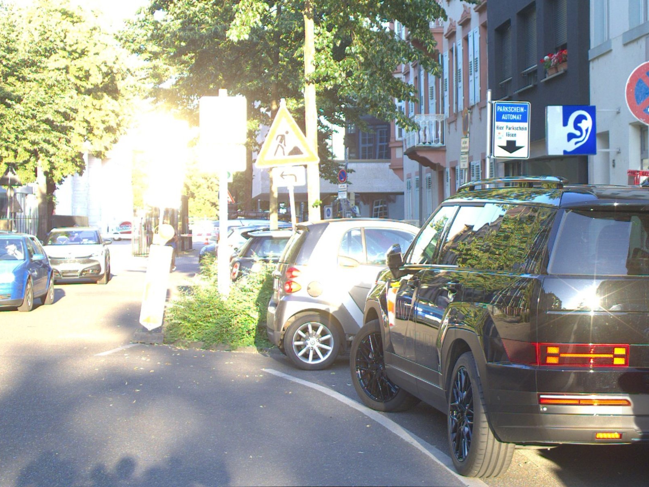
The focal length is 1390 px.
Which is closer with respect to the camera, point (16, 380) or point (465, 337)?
point (465, 337)

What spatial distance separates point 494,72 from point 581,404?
28.4 metres

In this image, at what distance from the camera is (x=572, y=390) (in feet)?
23.4

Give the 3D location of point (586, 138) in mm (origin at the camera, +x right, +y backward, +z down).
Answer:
(4262, -22583, -1696)

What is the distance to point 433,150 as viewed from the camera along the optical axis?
40.8 meters

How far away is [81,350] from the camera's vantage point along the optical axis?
16786 millimetres

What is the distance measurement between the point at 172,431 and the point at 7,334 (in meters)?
9.85

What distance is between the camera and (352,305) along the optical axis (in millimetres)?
14134

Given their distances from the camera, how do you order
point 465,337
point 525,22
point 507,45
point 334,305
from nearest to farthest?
point 465,337, point 334,305, point 525,22, point 507,45

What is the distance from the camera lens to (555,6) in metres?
27.2

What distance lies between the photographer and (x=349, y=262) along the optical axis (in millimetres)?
14127

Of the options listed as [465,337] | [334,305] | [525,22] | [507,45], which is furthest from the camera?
[507,45]

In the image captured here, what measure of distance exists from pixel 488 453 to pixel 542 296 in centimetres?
110

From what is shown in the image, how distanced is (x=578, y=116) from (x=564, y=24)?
514cm

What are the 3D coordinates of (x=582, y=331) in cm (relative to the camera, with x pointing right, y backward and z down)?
(132, -712, 45)

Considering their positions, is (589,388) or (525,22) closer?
(589,388)

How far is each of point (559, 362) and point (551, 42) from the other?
69.0 ft

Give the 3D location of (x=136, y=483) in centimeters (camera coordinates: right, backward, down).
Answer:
(-109, -803, 138)

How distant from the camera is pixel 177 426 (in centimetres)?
1017

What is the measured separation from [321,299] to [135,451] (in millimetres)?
5237

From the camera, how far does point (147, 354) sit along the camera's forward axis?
16.2 metres

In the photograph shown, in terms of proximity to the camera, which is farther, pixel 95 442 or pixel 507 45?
pixel 507 45

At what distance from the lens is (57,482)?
26.5ft
